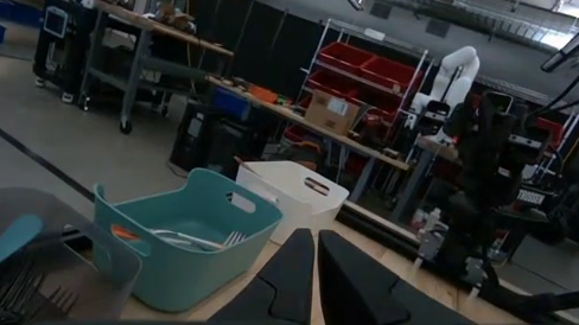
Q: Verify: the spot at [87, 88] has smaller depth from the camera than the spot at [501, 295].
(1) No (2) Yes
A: 1
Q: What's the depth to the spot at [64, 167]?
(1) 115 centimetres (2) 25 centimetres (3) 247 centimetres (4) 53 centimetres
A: 3
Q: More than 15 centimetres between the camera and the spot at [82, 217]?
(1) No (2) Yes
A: 2
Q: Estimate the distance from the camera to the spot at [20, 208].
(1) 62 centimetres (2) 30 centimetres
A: 2
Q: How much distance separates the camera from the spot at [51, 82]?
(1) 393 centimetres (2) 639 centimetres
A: 1
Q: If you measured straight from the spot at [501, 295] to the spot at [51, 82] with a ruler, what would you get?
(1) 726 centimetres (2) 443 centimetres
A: 2
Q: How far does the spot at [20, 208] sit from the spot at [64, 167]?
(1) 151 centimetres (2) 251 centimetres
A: 2
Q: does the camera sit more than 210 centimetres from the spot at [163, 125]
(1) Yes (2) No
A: 1
